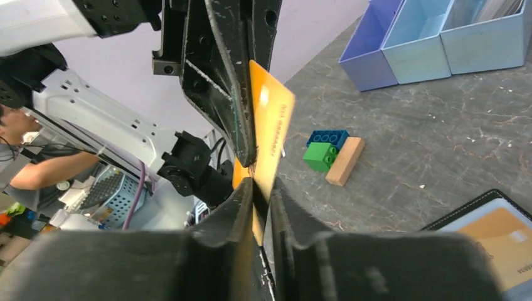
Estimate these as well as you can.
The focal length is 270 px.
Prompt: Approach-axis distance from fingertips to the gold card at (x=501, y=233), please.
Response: 0.3 in.

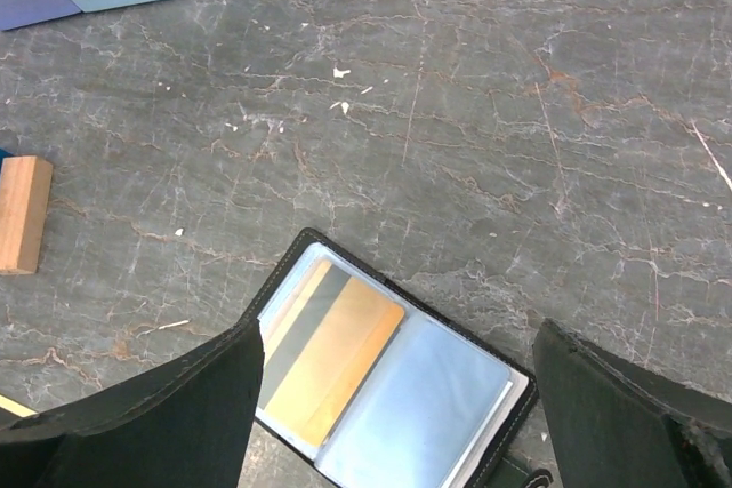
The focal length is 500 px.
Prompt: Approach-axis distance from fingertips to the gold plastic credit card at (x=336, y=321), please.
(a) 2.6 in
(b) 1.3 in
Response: (a)

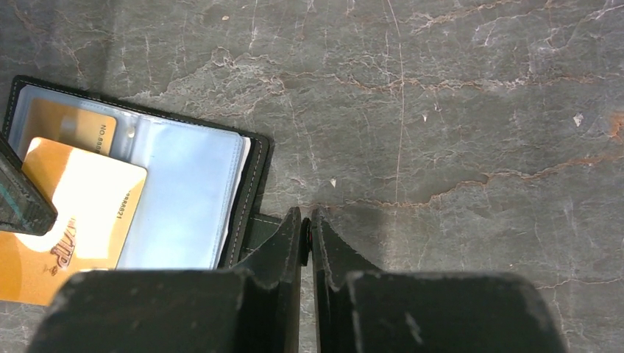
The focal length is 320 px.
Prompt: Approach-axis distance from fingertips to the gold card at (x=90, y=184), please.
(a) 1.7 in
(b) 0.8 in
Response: (b)

